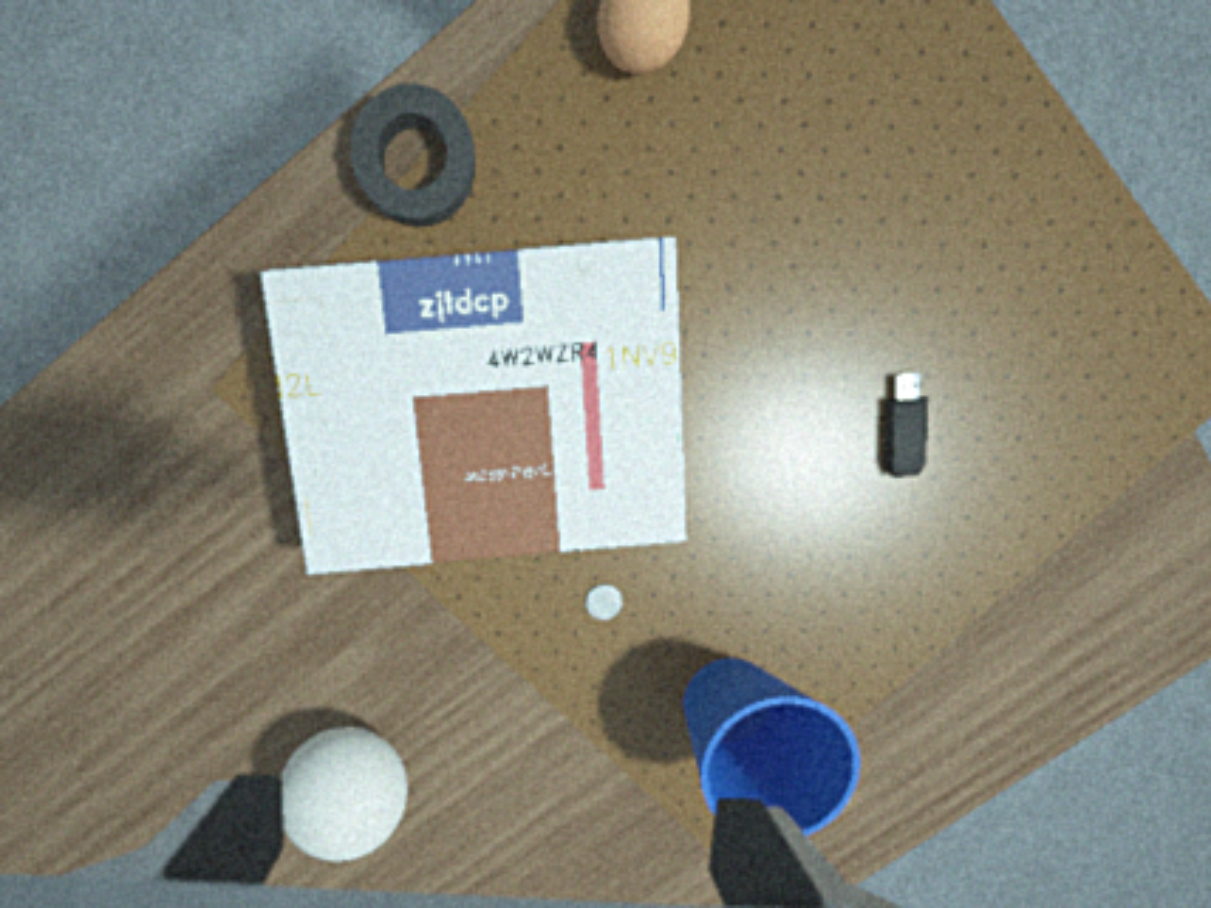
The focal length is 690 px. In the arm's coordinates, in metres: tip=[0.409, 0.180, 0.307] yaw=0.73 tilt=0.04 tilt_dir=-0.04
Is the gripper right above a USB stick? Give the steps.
USB stick: pixel (906, 428)
Where the gripper would land: (501, 530)
Offset right in the picture ~ 0.208 m
Offset up in the picture ~ 0.055 m
Picture right, in the arm's axes = (cos(yaw), sin(yaw)) = (cos(0.73), sin(0.73)) = (0.745, 0.667)
Picture up, in the arm's axes = (-sin(yaw), cos(yaw)) = (-0.667, 0.745)
Move = offset right * picture right + offset up * picture up = 0.208 * (0.745, 0.667) + 0.055 * (-0.667, 0.745) = (0.118, 0.180) m
Target = tip + move = (0.409, 0.180) + (0.118, 0.180) = (0.527, 0.360) m
Distance to move = sqrt(0.118**2 + 0.180**2) = 0.215 m
Lined up (within 0.02 m)? 0.215 >= 0.02, so no
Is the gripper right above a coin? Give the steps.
Coin: pixel (604, 601)
Where the gripper would land: (501, 530)
Offset right in the picture ~ 0.059 m
Offset up in the picture ~ -0.046 m
Picture right, in the arm's axes = (cos(yaw), sin(yaw)) = (cos(0.73), sin(0.73)) = (0.745, 0.667)
Picture up, in the arm's axes = (-sin(yaw), cos(yaw)) = (-0.667, 0.745)
Move = offset right * picture right + offset up * picture up = 0.059 * (0.745, 0.667) + (-0.046) * (-0.667, 0.745) = (0.075, 0.005) m
Target = tip + move = (0.409, 0.180) + (0.075, 0.005) = (0.484, 0.185) m
Distance to move = sqrt(0.075**2 + 0.005**2) = 0.075 m
Lined up (within 0.02 m)? 0.075 >= 0.02, so no
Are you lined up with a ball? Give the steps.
Ball: pixel (343, 793)
Where the gripper would land: (501, 530)
Offset right in the picture ~ -0.071 m
Offset up in the picture ~ -0.133 m
Picture right, in the arm's axes = (cos(yaw), sin(yaw)) = (cos(0.73), sin(0.73)) = (0.745, 0.667)
Picture up, in the arm's axes = (-sin(yaw), cos(yaw)) = (-0.667, 0.745)
Move = offset right * picture right + offset up * picture up = -0.071 * (0.745, 0.667) + (-0.133) * (-0.667, 0.745) = (0.036, -0.146) m
Target = tip + move = (0.409, 0.180) + (0.036, -0.146) = (0.445, 0.034) m
Distance to move = sqrt(0.036**2 + (-0.146)**2) = 0.150 m
Lined up (within 0.02 m)? 0.150 >= 0.02, so no
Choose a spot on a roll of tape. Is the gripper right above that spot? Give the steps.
Roll of tape: pixel (414, 117)
Where the gripper would land: (501, 530)
Offset right in the picture ~ -0.048 m
Offset up in the picture ~ 0.184 m
Picture right, in the arm's axes = (cos(yaw), sin(yaw)) = (cos(0.73), sin(0.73)) = (0.745, 0.667)
Picture up, in the arm's axes = (-sin(yaw), cos(yaw)) = (-0.667, 0.745)
Move = offset right * picture right + offset up * picture up = -0.048 * (0.745, 0.667) + 0.184 * (-0.667, 0.745) = (-0.158, 0.105) m
Target = tip + move = (0.409, 0.180) + (-0.158, 0.105) = (0.251, 0.285) m
Distance to move = sqrt((-0.158)**2 + 0.105**2) = 0.190 m
Lined up (within 0.02 m)? 0.190 >= 0.02, so no
